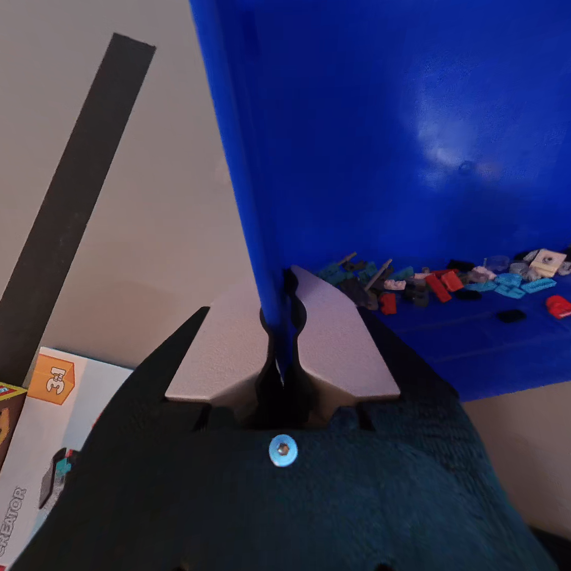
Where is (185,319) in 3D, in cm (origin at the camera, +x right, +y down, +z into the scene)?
(-9.0, 3.1, 21.5)

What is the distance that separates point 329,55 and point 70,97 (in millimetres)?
270

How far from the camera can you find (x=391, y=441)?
0.167 feet

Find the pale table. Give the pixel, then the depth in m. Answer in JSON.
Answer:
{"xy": [160, 200], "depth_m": 0.226}

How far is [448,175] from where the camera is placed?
16.4 centimetres

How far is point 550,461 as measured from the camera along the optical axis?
0.666ft

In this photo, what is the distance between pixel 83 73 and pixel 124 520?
0.365 m

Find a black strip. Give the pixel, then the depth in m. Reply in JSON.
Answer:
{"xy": [71, 200], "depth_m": 0.225}

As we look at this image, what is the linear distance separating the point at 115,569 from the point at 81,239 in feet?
0.857

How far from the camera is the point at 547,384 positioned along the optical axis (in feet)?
0.449

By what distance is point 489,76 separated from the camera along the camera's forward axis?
5.34 inches

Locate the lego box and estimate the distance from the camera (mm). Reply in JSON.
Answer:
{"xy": [46, 432], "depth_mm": 200}

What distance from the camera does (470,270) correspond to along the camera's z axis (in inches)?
7.91

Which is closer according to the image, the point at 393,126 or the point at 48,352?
the point at 393,126

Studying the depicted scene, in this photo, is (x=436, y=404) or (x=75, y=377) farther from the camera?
(x=75, y=377)

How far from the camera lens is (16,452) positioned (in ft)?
0.652

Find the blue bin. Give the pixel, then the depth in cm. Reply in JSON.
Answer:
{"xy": [355, 139], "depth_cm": 14.5}

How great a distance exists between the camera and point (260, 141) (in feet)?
0.446

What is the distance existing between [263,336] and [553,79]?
0.221 metres

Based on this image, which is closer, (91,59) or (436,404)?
(436,404)

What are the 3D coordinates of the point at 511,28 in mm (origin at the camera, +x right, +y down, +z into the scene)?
(118, -135, 126)
